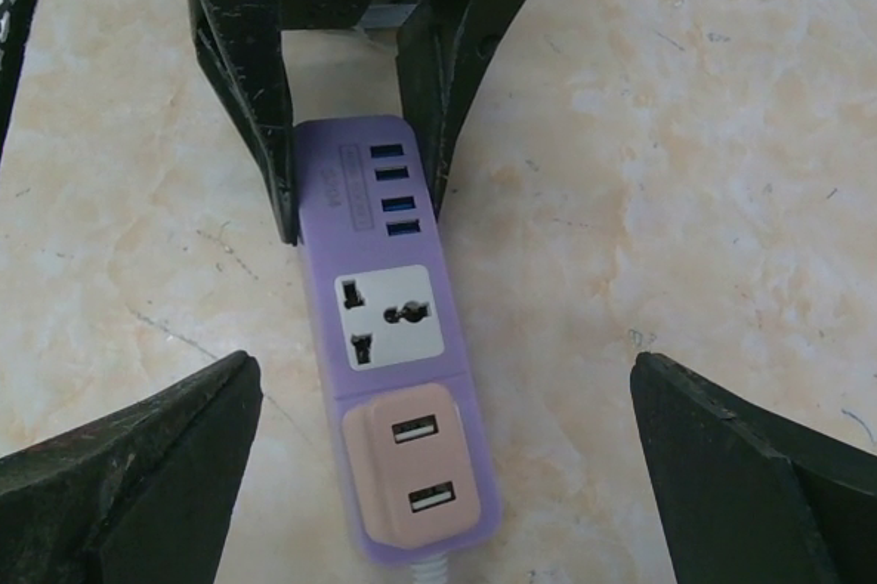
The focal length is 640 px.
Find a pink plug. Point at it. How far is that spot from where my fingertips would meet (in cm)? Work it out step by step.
Where the fingertips would meet: at (449, 369), depth ≈ 14.9 cm
Pink plug: at (413, 478), depth ≈ 20.4 cm
Forward = object depth − fingertip depth = 20.4 − 14.9 = 5.5 cm
Right of the fingertips ≈ -1.3 cm
Down from the fingertips ≈ 4.2 cm
Distance = √(forward² + right² + down²) = √(5.5² + (-1.3)² + 4.2²) = 7.0 cm
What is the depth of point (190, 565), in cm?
11.0
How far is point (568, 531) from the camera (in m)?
0.25
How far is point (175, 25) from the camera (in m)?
0.28
